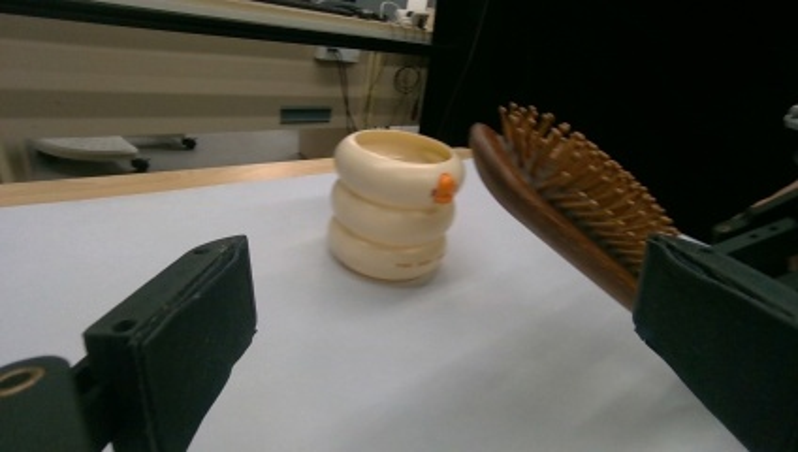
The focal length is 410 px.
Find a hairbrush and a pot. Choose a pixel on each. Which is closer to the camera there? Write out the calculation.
Hairbrush: pixel (567, 198), depth ≈ 18.6 cm
Pot: pixel (396, 206), depth ≈ 29.1 cm
Compare the depths: 18.6 < 29.1
Answer: hairbrush
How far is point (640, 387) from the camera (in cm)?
27.1
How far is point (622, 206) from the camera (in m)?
0.192
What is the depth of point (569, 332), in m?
0.309
